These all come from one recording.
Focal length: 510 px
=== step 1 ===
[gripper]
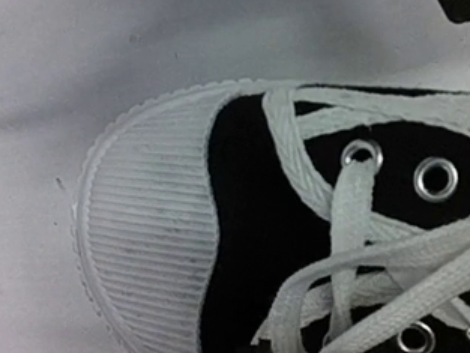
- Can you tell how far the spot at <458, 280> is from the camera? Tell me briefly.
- Estimated at 0.077 metres.
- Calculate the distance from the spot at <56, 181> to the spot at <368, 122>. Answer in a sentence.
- I get 0.128 metres.
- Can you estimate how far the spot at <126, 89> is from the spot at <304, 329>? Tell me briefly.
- About 0.112 metres, straight-line.
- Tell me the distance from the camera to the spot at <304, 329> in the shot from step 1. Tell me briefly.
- 0.105 metres or so.
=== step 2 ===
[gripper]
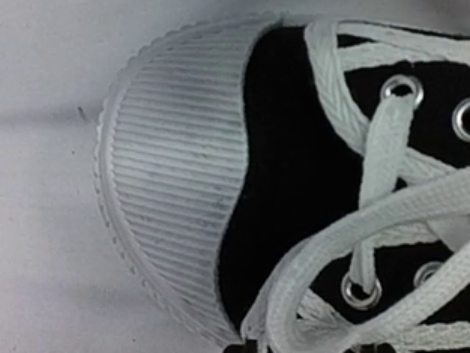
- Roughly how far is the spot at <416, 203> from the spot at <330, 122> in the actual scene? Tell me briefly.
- Approximately 0.025 metres.
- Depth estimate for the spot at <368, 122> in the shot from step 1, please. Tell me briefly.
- Estimated at 0.100 metres.
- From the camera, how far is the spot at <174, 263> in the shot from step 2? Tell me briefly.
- Roughly 0.118 metres.
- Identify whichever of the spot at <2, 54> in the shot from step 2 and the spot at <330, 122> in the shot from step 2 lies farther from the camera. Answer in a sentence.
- It would be the spot at <2, 54> in the shot from step 2.
